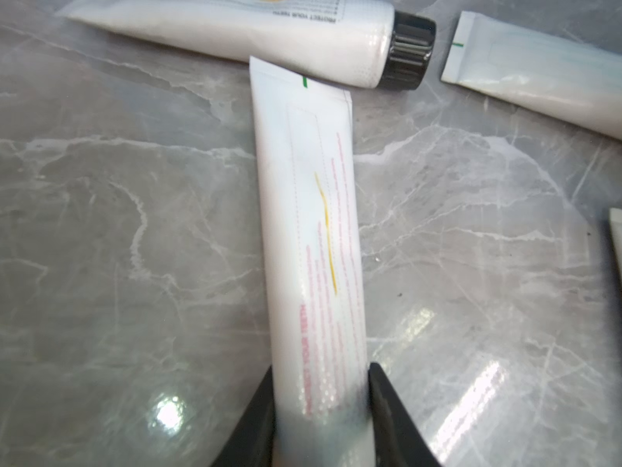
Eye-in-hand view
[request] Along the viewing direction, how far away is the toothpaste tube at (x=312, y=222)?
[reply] 10.1 centimetres
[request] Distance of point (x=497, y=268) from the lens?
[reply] 11.5 centimetres
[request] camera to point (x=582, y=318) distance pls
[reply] 11.1 centimetres
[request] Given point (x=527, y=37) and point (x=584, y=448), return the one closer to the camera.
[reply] Point (x=584, y=448)
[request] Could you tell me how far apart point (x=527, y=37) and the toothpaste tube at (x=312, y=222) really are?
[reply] 15.6 centimetres
